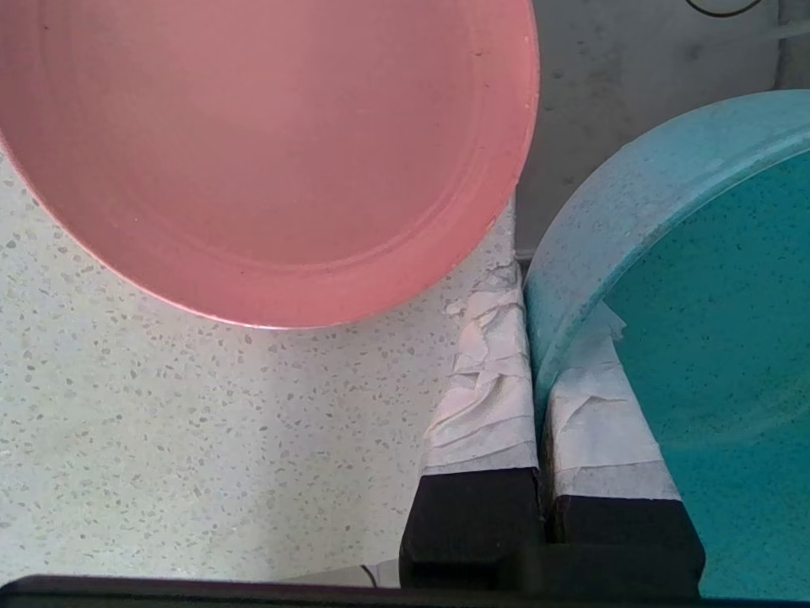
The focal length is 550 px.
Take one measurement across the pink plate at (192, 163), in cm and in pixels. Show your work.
Real size ≈ 19.2 cm
Endpoints: (15, 163), (522, 163)
Apparent size = 522 − 15 = 507 px
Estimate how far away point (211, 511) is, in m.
0.296
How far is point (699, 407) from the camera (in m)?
0.186
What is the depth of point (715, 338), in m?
0.173
